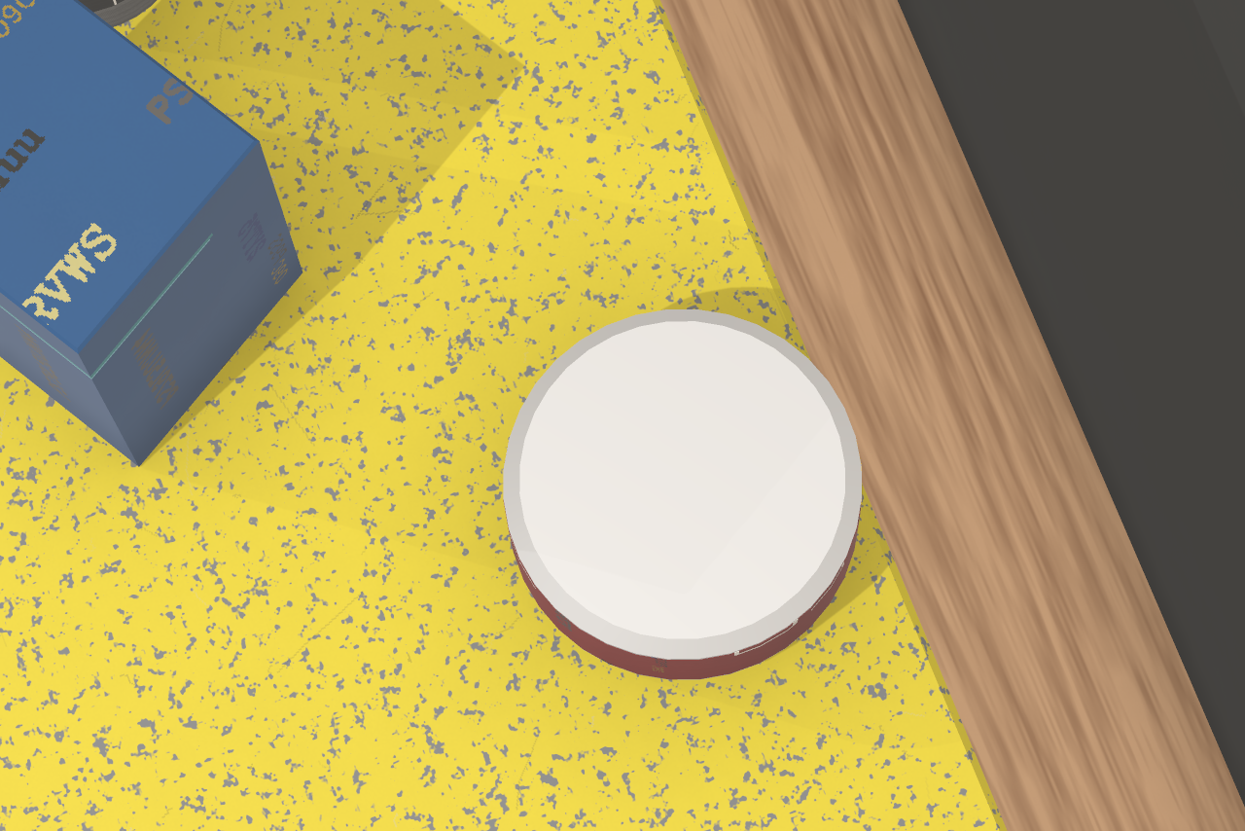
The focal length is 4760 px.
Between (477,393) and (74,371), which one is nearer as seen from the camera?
(74,371)

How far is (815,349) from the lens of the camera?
202.2 cm

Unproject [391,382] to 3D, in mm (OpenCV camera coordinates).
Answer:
(-57, -8, 1165)

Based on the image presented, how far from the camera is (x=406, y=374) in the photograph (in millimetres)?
1165

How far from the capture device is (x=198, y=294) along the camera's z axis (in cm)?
110.4

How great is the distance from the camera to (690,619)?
111.4 cm

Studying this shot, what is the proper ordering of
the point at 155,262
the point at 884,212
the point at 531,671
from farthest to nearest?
the point at 884,212 → the point at 531,671 → the point at 155,262

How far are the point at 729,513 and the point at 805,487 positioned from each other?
1.9 cm

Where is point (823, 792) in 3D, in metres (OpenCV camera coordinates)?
(0.048, 0.090, 1.139)

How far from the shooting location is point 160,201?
1059 millimetres

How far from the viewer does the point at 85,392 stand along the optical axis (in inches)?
43.53

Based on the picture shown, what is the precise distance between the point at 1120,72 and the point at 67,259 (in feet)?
2.173

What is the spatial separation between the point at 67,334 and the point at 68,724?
0.132 m

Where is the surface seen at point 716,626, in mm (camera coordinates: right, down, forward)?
(22, 49, 1113)

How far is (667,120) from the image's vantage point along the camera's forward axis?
1179 mm

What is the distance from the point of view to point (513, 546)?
1134 millimetres

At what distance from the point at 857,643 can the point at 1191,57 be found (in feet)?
1.414

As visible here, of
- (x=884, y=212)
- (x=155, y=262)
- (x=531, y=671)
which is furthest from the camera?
(x=884, y=212)

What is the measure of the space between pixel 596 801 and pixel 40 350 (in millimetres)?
172

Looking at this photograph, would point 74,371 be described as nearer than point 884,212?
Yes

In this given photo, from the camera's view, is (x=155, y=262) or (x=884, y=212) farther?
(x=884, y=212)

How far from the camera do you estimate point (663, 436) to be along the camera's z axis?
112.4 centimetres

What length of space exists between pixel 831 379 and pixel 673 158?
84.7cm
